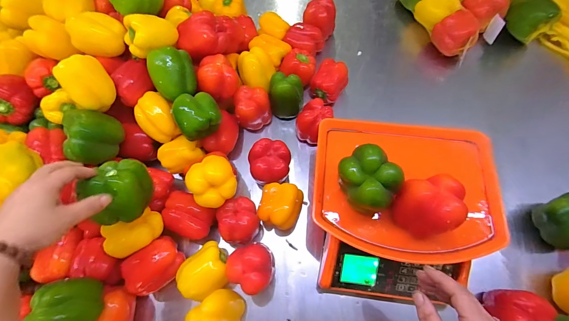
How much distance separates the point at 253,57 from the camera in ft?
1.901

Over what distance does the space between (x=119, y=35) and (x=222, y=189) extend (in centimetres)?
36.6

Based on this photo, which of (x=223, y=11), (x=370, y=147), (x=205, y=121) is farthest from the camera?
(x=223, y=11)

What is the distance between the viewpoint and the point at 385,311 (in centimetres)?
63.4

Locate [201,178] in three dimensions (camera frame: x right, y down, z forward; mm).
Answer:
(-134, 29, 436)

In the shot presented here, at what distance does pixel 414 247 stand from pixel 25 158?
2.027 feet

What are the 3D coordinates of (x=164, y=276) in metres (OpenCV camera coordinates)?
(-0.206, 0.198, 0.467)

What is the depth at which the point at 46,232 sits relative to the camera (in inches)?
11.74

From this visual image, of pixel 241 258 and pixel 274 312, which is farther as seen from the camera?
pixel 274 312

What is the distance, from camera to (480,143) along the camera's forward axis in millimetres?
468

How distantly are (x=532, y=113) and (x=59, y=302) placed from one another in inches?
67.51

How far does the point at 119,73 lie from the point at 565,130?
5.045 ft

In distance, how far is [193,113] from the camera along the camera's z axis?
46.7 cm

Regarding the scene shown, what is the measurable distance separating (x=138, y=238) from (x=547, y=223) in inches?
28.58

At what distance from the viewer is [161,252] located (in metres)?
0.457

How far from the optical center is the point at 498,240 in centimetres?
40.3

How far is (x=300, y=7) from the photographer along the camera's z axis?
806 mm

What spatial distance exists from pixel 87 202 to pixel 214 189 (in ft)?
0.556

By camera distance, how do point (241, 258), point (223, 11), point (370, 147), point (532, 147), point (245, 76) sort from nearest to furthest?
point (370, 147) < point (241, 258) < point (245, 76) < point (223, 11) < point (532, 147)

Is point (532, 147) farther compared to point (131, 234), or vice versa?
point (532, 147)

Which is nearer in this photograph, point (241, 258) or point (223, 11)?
point (241, 258)

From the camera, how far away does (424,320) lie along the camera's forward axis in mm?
311

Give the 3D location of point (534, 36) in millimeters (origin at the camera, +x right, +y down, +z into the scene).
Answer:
(637, -316, 693)
